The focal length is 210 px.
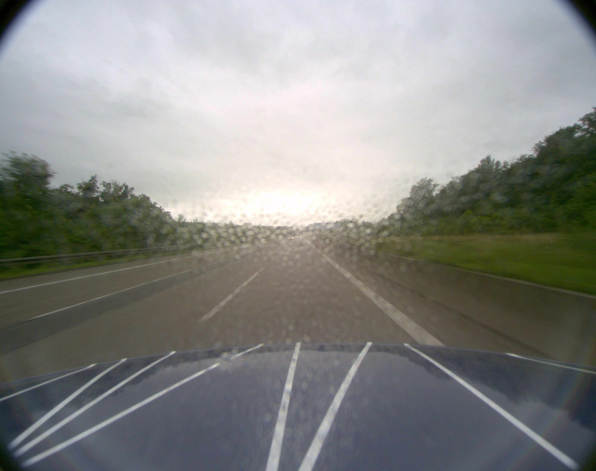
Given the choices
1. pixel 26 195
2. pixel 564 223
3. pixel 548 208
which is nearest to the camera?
pixel 26 195

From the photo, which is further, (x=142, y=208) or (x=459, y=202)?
(x=459, y=202)

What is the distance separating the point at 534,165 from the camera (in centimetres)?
3657

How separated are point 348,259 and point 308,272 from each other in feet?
13.3

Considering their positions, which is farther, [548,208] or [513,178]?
[513,178]

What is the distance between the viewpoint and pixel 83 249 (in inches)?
660

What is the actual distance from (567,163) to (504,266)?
148 ft

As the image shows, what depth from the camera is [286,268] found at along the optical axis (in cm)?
1074

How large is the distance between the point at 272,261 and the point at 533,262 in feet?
38.0

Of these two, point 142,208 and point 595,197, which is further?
point 595,197

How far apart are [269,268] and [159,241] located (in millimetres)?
18437

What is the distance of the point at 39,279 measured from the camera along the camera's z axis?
9.37 m

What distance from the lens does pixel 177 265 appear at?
1315 centimetres

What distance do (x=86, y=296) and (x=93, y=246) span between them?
1454 centimetres

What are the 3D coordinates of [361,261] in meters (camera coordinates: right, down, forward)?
(3.06, 1.14, 10.26)

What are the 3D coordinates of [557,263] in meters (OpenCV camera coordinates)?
(3.72, 0.37, 3.02)

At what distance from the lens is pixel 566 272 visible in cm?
295

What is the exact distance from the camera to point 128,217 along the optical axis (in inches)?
790

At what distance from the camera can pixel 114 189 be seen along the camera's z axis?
64309mm

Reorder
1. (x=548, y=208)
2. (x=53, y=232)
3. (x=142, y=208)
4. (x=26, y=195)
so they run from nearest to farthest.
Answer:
(x=26, y=195) < (x=53, y=232) < (x=142, y=208) < (x=548, y=208)

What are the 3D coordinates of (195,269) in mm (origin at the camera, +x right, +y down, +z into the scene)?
(-5641, 1704, 11339)

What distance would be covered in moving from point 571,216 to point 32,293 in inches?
1808

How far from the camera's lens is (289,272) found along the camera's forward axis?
377 inches
